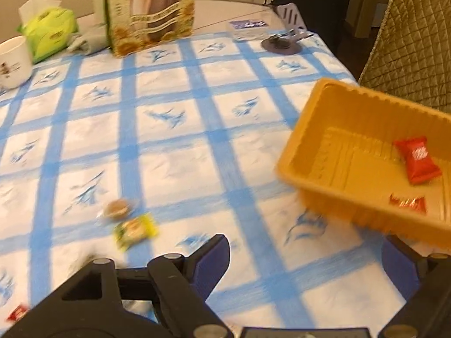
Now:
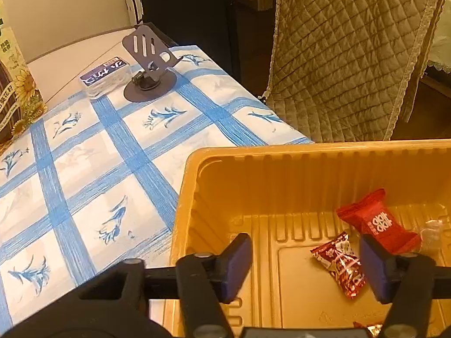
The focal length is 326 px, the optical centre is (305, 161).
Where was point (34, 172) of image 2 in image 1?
[180, 66]
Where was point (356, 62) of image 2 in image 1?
[429, 89]
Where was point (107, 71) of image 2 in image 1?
[252, 25]
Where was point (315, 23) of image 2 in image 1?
[406, 51]
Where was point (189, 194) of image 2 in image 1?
[317, 93]
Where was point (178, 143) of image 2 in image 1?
[300, 82]
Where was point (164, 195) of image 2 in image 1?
[285, 105]
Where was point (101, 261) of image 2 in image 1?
[231, 123]
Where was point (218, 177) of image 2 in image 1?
[331, 96]
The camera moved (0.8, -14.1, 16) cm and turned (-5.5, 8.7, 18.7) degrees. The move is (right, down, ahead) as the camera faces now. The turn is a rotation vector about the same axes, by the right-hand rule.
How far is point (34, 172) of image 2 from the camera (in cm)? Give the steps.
In image 1: (180, 66)
Lens distortion: too large to triangulate
Depth by eye: about 31.9 cm
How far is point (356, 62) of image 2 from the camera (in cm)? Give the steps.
In image 1: (429, 89)
Lens distortion: too large to triangulate
Depth by eye: about 72.1 cm
